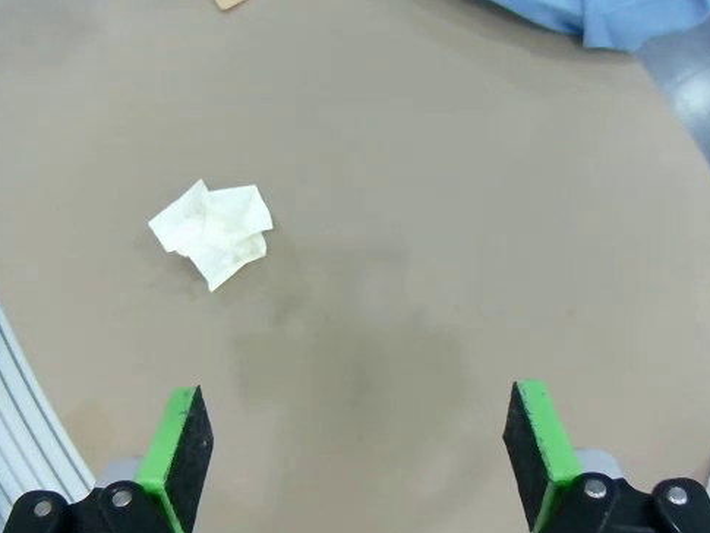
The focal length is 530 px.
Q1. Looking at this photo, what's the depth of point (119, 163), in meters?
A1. 0.40

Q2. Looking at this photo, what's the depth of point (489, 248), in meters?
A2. 0.40

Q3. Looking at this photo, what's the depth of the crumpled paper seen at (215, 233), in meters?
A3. 0.37

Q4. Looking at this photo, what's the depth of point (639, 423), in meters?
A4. 0.39

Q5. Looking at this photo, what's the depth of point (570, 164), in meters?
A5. 0.41

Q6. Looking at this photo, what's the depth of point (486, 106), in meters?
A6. 0.41

